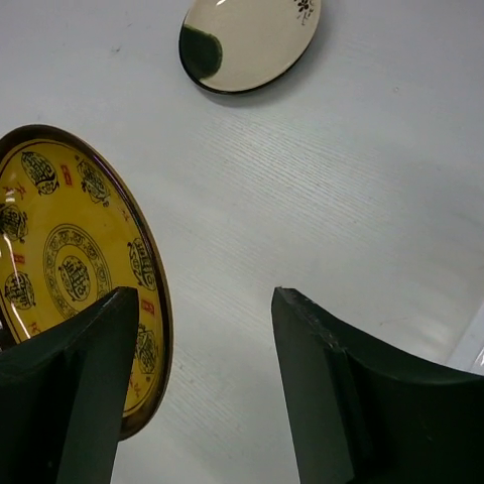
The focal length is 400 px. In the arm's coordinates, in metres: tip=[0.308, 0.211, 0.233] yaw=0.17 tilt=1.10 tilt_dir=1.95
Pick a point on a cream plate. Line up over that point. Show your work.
Cream plate: at (249, 40)
Where the gripper would land: (302, 310)
Offset right in the image: about -0.040 m
Offset up in the image: about 0.285 m
Image right, in the arm's axes = (cos(yaw), sin(yaw)) = (cos(0.17), sin(0.17)) = (0.986, 0.169)
Image up, in the arm's axes = (-sin(yaw), cos(yaw)) = (-0.169, 0.986)
Move = offset right * image right + offset up * image up = -0.040 * (0.986, 0.169) + 0.285 * (-0.169, 0.986) = (-0.088, 0.274) m
New position = tip + move = (0.308, 0.211) + (-0.088, 0.274) = (0.220, 0.485) m
Distance to move = sqrt((-0.088)^2 + 0.274^2) = 0.288 m
Already lined up (within 0.02 m)? 0.288 >= 0.02, so no
